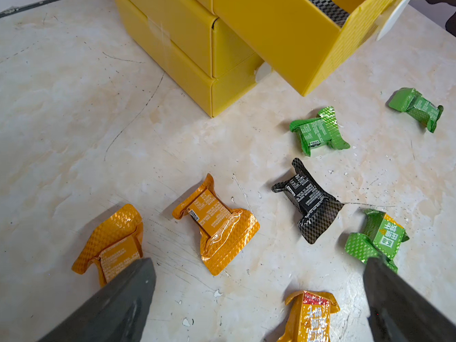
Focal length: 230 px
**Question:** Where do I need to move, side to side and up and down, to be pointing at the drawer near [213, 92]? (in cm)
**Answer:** left 4.8, then up 1.4

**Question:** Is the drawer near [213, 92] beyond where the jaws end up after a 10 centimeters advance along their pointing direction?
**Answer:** yes

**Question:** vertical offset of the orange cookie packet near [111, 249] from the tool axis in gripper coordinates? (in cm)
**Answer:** down 9.9

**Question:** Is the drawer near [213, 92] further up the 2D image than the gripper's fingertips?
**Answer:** yes

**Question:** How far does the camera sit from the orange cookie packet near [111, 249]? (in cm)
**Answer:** 22.1

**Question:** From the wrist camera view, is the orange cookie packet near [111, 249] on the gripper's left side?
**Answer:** yes

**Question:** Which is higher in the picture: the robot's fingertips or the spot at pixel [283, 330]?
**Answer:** the robot's fingertips

